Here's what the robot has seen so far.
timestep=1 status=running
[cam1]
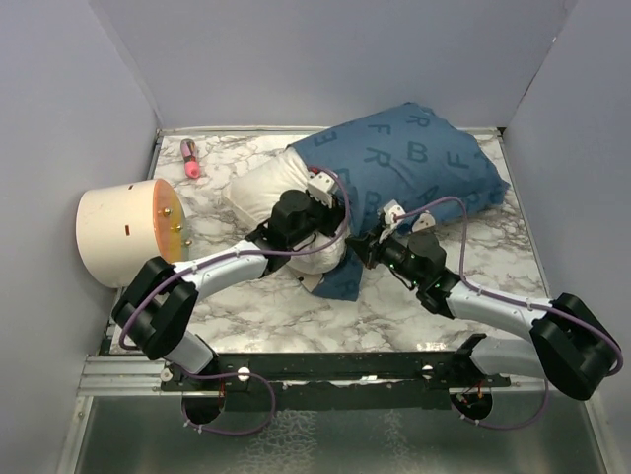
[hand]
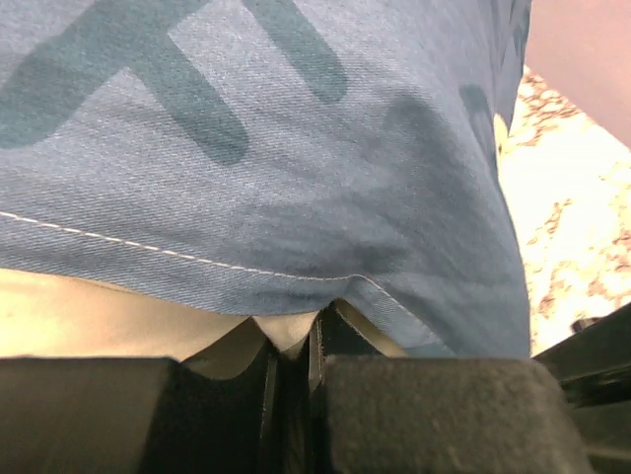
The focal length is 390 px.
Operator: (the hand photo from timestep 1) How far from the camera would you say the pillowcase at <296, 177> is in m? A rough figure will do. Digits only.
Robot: 0.08
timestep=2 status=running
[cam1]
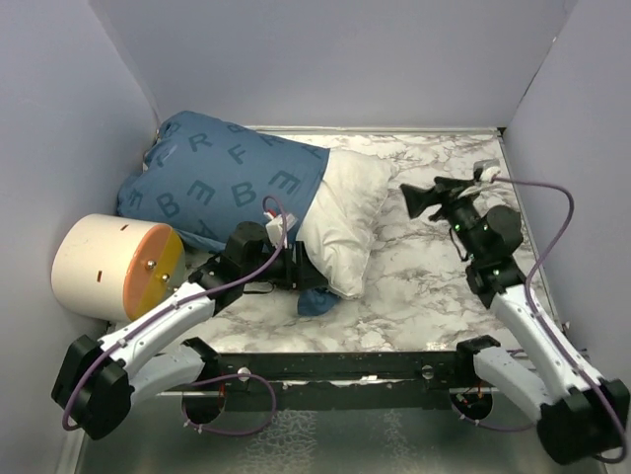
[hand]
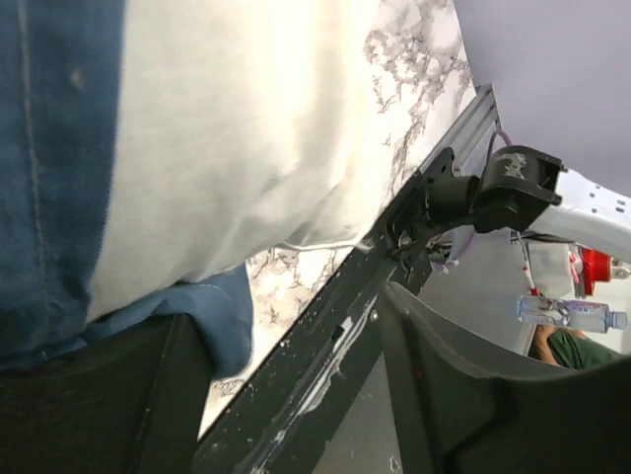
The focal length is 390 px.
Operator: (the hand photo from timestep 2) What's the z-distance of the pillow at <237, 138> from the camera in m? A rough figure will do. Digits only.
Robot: 0.07
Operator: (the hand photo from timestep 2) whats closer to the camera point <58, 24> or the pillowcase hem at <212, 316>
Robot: point <58, 24>
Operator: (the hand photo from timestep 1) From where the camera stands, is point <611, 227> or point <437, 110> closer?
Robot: point <437, 110>
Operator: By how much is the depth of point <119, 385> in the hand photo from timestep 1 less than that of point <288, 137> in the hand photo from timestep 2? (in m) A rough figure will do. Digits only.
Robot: 0.06
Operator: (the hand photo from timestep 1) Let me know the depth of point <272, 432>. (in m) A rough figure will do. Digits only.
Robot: 0.06
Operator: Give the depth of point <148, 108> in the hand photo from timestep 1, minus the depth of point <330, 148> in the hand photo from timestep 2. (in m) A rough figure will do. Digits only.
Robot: -0.04
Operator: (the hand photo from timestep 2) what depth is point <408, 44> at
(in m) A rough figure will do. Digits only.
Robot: 0.48
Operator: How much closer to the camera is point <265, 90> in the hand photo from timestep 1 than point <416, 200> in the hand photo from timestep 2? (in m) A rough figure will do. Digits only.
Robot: 0.41
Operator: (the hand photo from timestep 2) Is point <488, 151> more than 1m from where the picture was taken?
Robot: no
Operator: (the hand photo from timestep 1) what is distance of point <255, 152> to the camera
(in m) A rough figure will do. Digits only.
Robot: 0.07
